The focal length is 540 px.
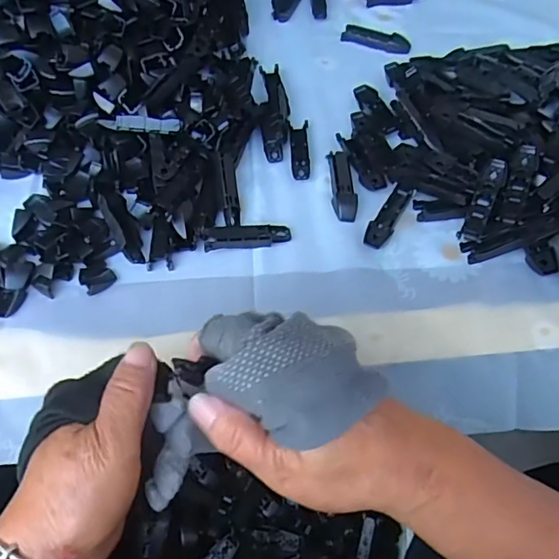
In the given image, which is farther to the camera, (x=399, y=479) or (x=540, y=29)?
(x=540, y=29)

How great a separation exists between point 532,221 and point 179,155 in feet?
0.885

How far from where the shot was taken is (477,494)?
260 millimetres

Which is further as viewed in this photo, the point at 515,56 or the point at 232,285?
the point at 515,56

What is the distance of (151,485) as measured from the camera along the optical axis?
291 millimetres

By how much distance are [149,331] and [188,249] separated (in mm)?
67

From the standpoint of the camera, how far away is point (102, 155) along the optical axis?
1.466 ft

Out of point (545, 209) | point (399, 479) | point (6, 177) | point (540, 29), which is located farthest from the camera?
point (540, 29)

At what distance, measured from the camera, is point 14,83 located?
0.437 meters

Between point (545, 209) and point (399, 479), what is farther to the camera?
point (545, 209)

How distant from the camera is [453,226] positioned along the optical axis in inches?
16.44

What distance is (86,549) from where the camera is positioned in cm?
24.6

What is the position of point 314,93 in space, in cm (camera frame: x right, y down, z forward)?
(3.3, -17.4, 50.5)

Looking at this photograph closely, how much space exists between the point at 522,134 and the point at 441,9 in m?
0.235

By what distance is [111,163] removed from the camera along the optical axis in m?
0.443

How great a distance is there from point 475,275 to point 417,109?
15.5cm

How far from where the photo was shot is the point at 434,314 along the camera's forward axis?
38.1 centimetres

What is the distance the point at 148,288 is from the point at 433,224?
0.735 ft

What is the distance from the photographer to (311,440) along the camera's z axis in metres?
0.241

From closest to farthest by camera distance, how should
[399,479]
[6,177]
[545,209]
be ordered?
[399,479] < [545,209] < [6,177]

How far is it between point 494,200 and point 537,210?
0.104ft

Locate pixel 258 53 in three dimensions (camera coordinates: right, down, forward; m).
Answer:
(-0.021, -0.222, 0.531)

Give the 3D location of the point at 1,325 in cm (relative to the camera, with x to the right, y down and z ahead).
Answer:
(-19.1, 3.1, 37.1)
